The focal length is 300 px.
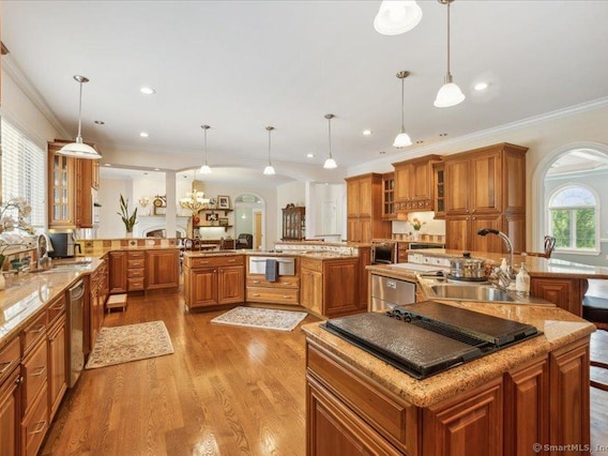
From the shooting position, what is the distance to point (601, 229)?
7264 millimetres

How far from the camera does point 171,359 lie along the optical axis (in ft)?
9.95

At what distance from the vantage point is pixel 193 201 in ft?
29.0

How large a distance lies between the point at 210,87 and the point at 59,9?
1390mm

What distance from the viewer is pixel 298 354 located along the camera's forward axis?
3156 millimetres

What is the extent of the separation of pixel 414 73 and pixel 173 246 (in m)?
5.12

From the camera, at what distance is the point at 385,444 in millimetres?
915

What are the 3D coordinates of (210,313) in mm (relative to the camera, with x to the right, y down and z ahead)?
(-1439, 1304, 4666)

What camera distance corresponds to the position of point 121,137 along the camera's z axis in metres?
5.17

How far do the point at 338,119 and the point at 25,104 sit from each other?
3.71 meters

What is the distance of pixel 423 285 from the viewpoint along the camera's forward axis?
2248 millimetres

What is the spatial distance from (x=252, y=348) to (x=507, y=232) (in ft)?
12.3

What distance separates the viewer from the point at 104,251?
5.58 m

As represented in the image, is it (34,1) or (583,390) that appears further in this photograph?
(34,1)

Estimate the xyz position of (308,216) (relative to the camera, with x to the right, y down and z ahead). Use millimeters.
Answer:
(115, -282, 7649)

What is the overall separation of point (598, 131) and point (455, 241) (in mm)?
2162

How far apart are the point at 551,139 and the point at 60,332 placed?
585 cm

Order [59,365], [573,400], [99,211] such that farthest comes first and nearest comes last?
[99,211], [59,365], [573,400]

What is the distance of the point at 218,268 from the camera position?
4.75m

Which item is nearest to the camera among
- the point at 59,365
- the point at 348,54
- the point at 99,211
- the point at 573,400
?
the point at 573,400

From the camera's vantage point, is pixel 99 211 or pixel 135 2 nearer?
pixel 135 2

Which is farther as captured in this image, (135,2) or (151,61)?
(151,61)

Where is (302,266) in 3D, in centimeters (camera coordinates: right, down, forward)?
(-3, 58, 466)
